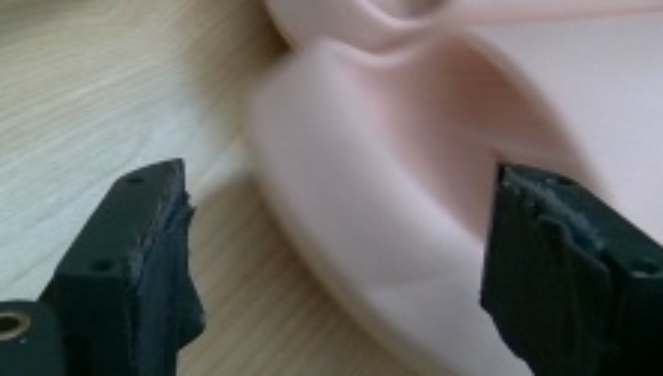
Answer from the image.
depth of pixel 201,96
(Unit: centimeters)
20.2 centimeters
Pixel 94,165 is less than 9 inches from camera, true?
Yes
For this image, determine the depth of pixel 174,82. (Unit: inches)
7.9 inches
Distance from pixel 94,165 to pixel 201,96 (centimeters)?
4.3 centimeters
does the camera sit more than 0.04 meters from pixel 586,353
Yes
